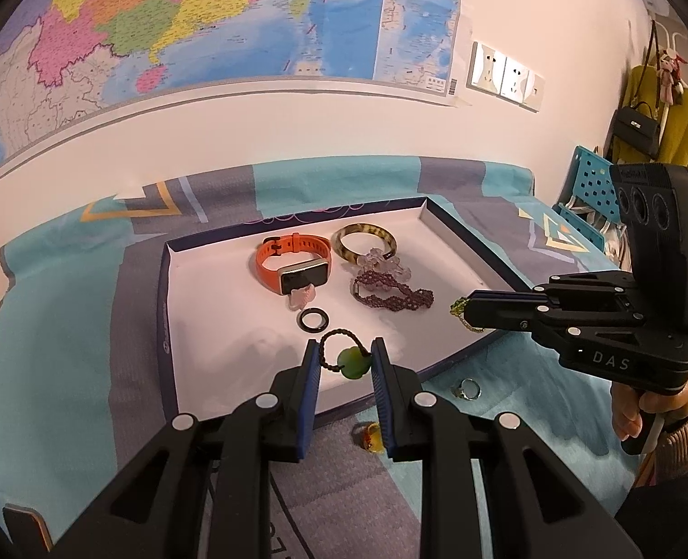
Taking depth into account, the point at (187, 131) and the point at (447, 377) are 361 mm apart.
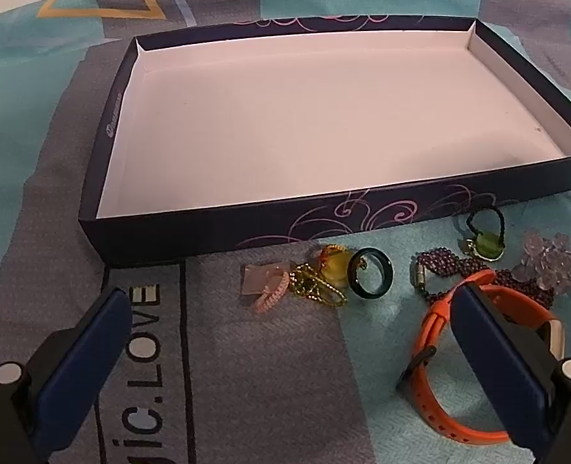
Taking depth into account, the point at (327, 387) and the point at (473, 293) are 72 mm apart.
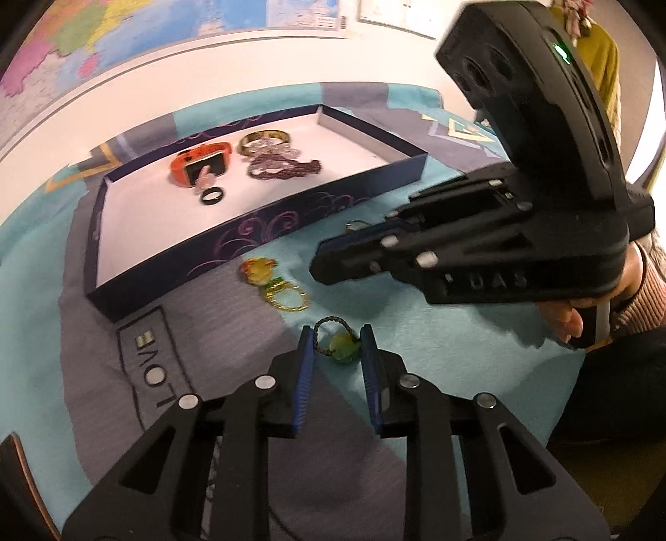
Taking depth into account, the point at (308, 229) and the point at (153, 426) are 155 mm apart.
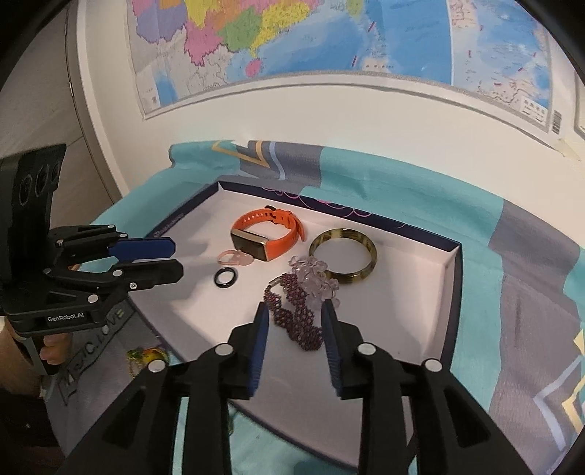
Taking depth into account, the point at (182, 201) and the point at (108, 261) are 154 mm apart.
